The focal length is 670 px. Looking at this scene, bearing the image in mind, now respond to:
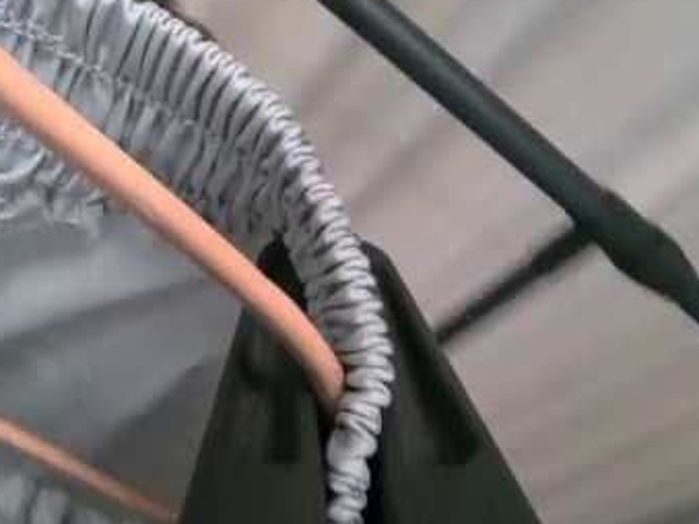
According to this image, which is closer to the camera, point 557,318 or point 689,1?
point 689,1

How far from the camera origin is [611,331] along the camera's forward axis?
4.431 feet

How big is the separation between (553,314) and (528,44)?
1.762 ft

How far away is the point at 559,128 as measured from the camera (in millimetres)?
1110

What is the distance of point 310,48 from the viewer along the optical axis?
1064mm

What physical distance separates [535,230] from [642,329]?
0.317 metres

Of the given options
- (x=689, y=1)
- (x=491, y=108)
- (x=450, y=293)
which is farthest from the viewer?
(x=450, y=293)

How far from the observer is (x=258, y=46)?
42.22 inches

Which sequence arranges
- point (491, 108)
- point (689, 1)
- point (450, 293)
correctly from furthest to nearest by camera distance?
point (450, 293)
point (689, 1)
point (491, 108)

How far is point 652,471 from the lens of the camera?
1.564 m

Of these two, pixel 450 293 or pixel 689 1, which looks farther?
pixel 450 293

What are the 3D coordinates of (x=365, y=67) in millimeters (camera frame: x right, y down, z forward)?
(24, -309, 1067)

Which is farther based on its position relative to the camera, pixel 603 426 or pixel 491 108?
pixel 603 426

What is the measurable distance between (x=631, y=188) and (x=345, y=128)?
1.568ft

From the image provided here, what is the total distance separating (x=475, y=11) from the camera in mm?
1008

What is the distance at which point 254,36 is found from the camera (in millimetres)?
1067

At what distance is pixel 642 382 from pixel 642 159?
0.513 m

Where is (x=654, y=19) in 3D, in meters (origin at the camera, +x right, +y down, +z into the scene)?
(0.428, -0.343, 1.002)

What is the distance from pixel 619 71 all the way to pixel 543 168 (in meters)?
0.721

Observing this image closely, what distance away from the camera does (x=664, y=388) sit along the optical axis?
142.2 centimetres

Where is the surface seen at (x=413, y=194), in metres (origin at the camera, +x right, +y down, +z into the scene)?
(0.111, -0.121, 1.214)

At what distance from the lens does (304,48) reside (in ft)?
3.497

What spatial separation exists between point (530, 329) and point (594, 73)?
0.519 metres
